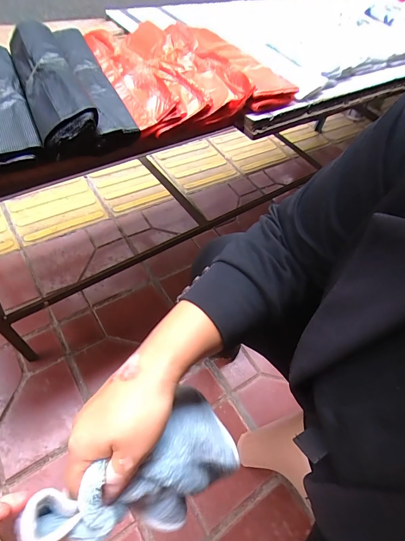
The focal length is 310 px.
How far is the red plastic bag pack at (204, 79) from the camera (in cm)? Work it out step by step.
Opposite edges: (84, 35), (297, 91)
True span ≈ 42.9 cm
Apparent span = √((297 - 84)² + (91 - 35)²) = 220 px
Distance from the camera = focal length × true span / apparent span = 310 × 42.9 / 220 = 60.5 cm
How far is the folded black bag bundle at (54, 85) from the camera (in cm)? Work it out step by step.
Opposite edges: (28, 21), (73, 140)
True span ≈ 19.7 cm
Apparent span = √((73 - 28)² + (140 - 21)²) = 127 px
Distance from the camera = focal length × true span / apparent span = 310 × 19.7 / 127 = 48.1 cm
